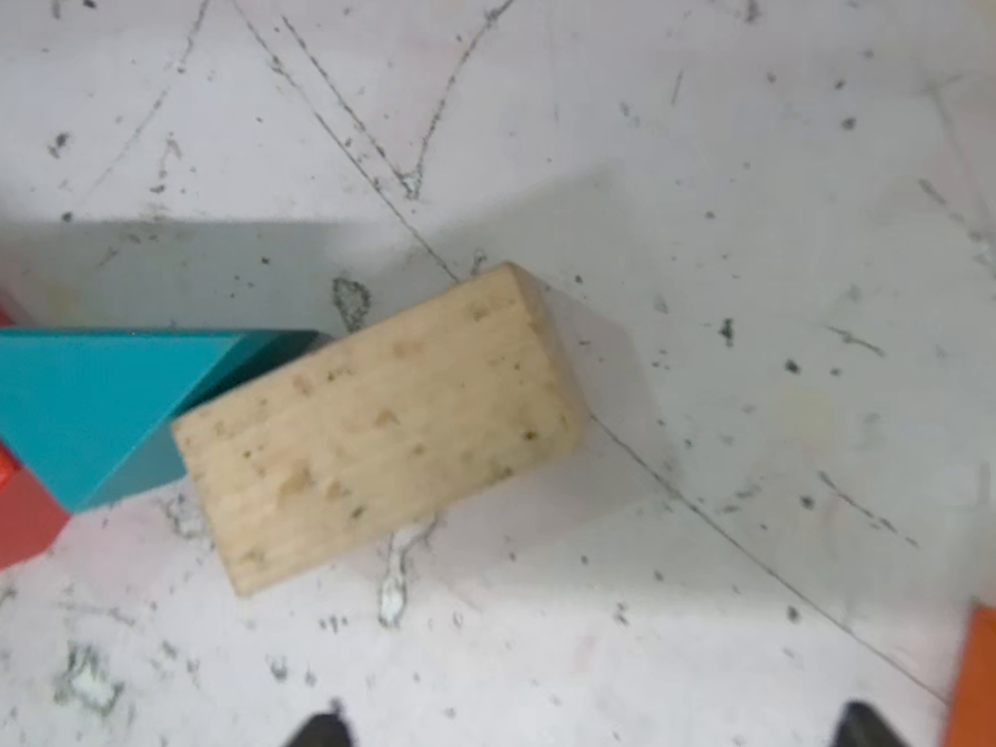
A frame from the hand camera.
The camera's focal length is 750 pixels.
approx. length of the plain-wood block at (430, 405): 6.1cm
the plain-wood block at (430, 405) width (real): 2.9cm
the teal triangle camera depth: 11.9cm
